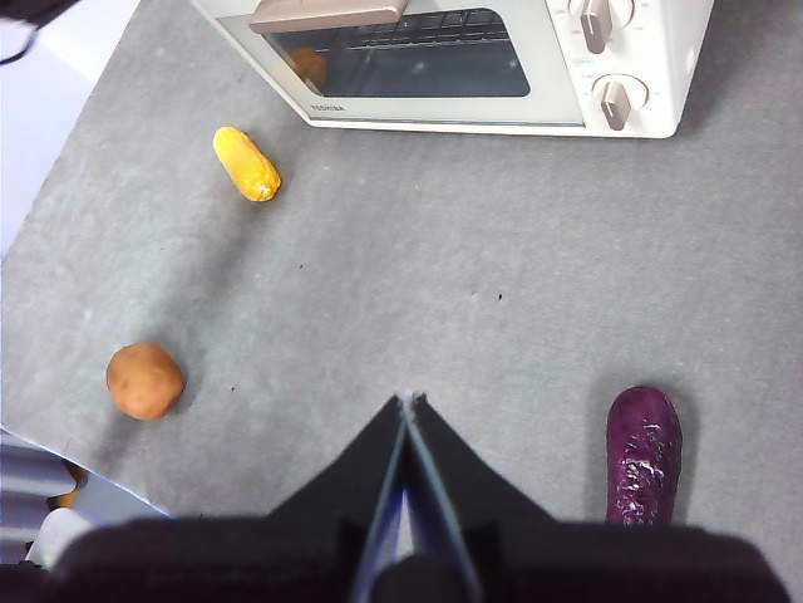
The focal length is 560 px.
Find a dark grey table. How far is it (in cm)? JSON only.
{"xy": [439, 251], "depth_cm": 50.6}
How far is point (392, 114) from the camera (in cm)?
53.5
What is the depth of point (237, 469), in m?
0.516
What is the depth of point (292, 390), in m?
0.523
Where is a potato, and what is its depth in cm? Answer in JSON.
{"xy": [144, 381], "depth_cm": 54.0}
